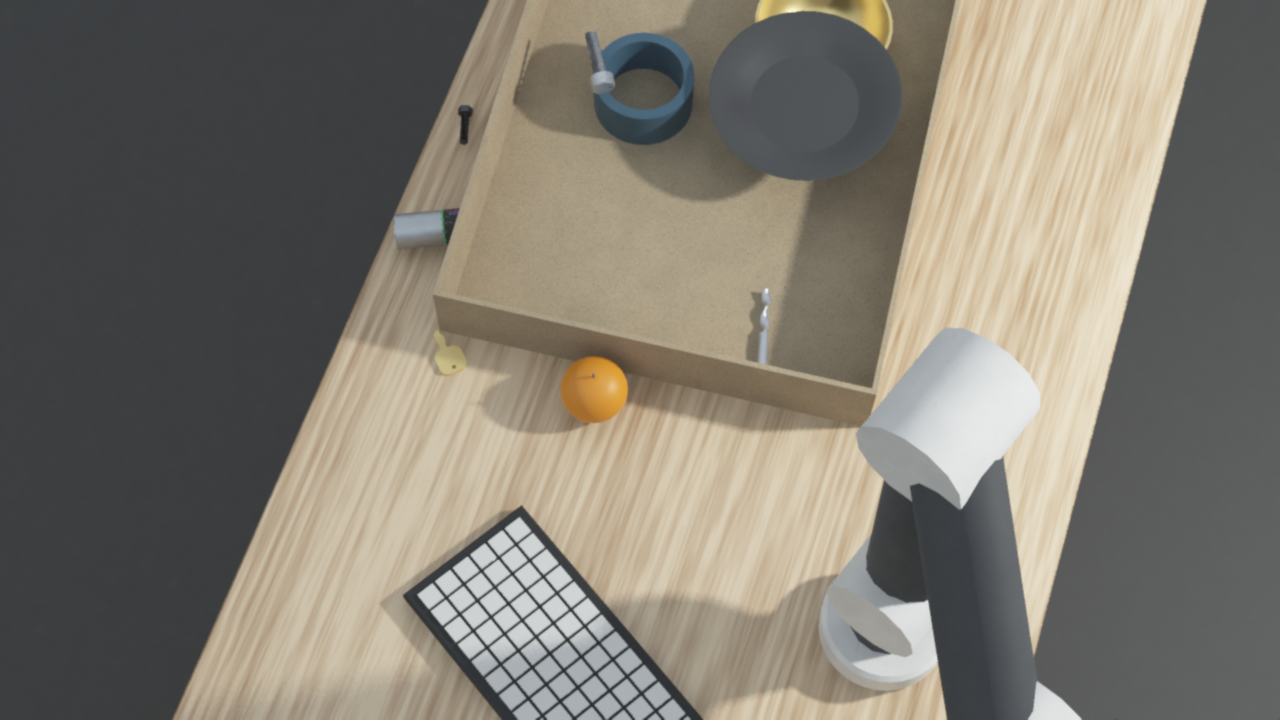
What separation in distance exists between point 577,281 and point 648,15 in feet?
0.988

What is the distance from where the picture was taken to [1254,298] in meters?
2.613

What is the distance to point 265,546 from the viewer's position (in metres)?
1.752

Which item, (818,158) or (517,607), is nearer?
(517,607)

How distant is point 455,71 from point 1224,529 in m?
1.180

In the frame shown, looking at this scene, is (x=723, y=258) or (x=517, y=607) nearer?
(x=517, y=607)

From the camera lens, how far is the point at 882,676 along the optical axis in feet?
5.490

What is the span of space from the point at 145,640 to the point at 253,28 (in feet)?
2.875

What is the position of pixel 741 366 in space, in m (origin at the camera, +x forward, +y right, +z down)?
(1.749, 0.089, 0.006)

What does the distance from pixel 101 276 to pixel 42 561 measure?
1.284 ft

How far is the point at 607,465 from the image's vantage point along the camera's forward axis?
178.6 centimetres

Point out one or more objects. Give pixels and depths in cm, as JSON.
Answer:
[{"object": "bolt", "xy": [464, 125], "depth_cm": 191.7}, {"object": "key", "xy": [449, 357], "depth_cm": 182.4}]

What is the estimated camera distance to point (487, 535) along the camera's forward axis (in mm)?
1743

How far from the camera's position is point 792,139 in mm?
1867

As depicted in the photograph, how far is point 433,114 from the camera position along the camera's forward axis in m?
2.717

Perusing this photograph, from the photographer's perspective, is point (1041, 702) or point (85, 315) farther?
point (85, 315)

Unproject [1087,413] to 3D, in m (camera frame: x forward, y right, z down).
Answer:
(1.811, 0.405, 0.048)

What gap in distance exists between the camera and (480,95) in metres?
1.943
